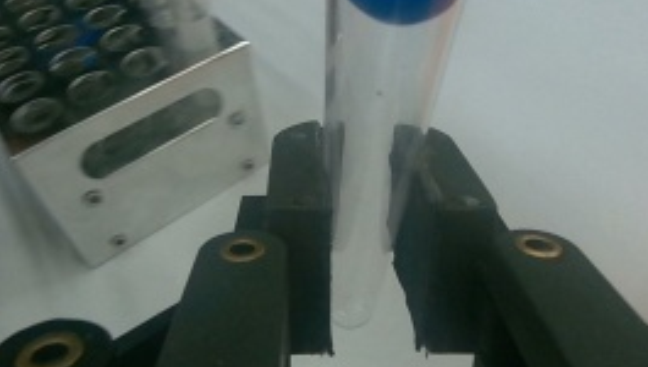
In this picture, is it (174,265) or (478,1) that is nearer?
(174,265)

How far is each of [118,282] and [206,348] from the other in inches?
7.87

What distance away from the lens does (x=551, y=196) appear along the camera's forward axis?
24.7 centimetres

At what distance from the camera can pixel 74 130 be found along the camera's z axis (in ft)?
0.645

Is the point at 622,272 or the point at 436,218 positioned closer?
the point at 436,218

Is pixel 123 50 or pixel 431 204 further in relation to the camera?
pixel 123 50

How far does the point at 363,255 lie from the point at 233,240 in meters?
0.029

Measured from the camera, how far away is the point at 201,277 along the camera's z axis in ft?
0.222

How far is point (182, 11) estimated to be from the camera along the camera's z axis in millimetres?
207

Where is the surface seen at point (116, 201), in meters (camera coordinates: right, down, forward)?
(-0.089, 0.008, 0.228)

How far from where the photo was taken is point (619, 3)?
1.117 ft

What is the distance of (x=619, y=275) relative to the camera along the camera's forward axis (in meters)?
0.218

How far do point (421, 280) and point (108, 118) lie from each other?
15.9 cm

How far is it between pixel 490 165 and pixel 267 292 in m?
0.217

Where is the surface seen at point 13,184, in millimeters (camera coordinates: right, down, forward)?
(-167, 1, 283)

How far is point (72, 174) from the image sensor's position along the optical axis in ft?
0.677

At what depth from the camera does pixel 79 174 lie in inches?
8.21
